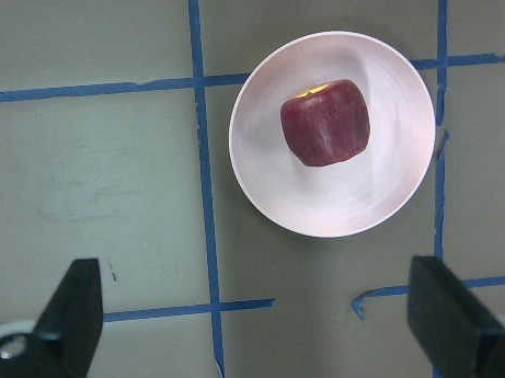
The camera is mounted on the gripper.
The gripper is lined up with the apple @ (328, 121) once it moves 74 millimeters right and 3 millimeters up.
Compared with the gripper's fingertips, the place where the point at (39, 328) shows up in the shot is lower.
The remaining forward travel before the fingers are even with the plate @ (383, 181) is 350 millimeters.
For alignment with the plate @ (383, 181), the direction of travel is right.
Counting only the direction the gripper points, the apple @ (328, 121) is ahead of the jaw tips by 273 millimeters.
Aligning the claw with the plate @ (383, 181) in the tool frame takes 147 millimeters right and 70 millimeters down.
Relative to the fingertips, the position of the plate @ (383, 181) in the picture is higher.
